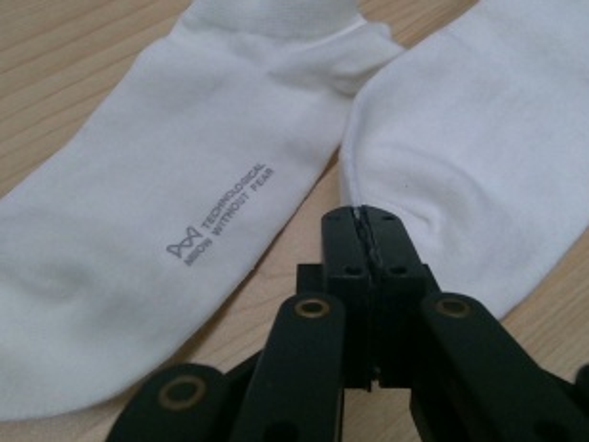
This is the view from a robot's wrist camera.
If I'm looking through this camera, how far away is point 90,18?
Roughly 0.173 meters.
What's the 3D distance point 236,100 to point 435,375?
Roughly 0.120 meters.
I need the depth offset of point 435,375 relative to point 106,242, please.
Roughly -0.070 meters.
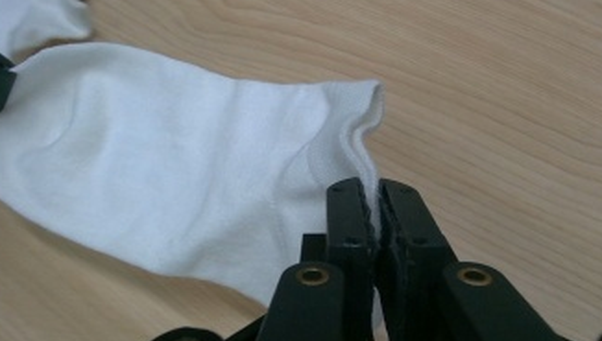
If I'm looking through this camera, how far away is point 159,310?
Roughly 0.162 meters.
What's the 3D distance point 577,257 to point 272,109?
Roughly 0.135 meters.
